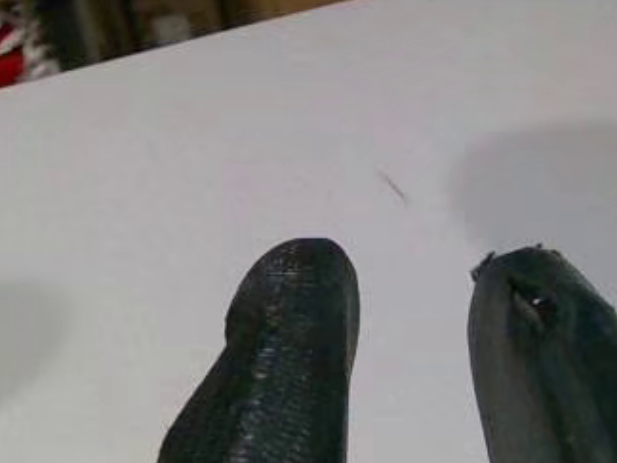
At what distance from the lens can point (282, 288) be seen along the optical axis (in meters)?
0.083

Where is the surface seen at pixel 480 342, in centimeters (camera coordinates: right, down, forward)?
(2.2, 1.4, 9.6)

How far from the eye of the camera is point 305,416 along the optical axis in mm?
67

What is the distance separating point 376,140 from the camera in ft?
1.353

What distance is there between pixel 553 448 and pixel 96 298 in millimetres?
285

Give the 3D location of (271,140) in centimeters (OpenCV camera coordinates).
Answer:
(-2.1, -5.0, 43.1)

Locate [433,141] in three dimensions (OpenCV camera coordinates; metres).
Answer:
(0.065, -0.046, 0.401)

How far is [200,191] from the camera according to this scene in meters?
0.393

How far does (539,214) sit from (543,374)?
0.275m

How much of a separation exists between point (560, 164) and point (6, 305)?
0.846 feet

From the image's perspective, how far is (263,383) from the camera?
69 mm

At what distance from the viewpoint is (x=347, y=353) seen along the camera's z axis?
8.0 centimetres

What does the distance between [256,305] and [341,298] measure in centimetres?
1.0

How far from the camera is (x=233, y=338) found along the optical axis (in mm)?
81

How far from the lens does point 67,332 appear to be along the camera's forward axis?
1.022 feet

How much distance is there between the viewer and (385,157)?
1.300 ft

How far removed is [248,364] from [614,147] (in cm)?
34.3

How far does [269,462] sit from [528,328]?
0.102 ft
